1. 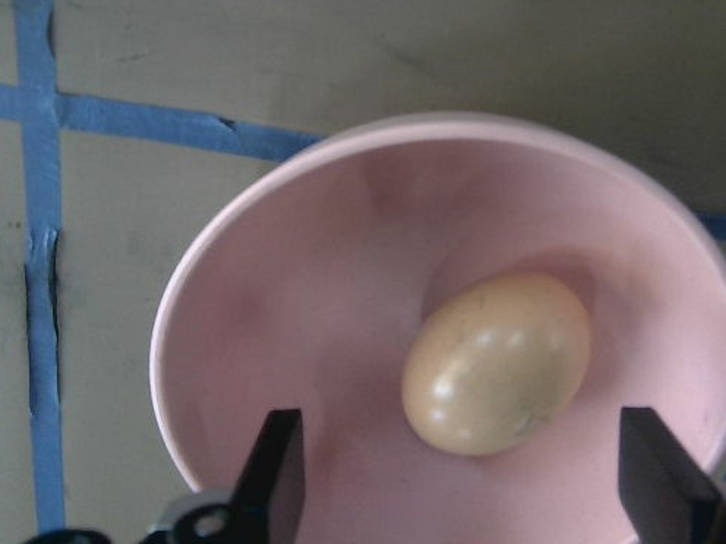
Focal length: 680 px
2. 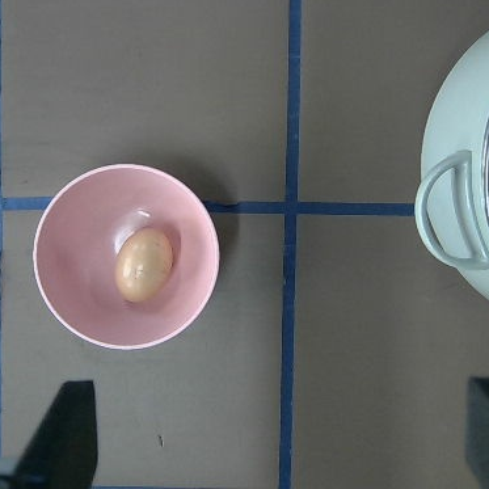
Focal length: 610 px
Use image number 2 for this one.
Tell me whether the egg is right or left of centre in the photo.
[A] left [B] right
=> A
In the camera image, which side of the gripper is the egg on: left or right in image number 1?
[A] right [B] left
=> A
